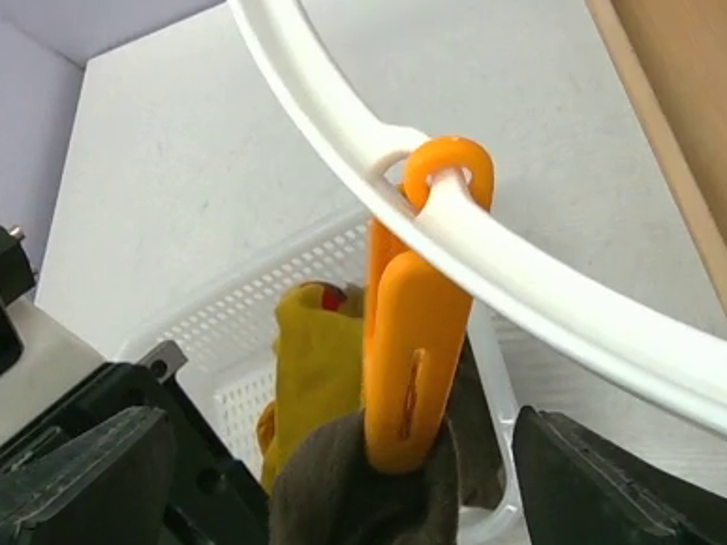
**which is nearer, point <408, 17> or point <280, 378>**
point <280, 378>

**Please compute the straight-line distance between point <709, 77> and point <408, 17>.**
approximately 31.0 cm

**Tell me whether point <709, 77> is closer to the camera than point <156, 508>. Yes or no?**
no

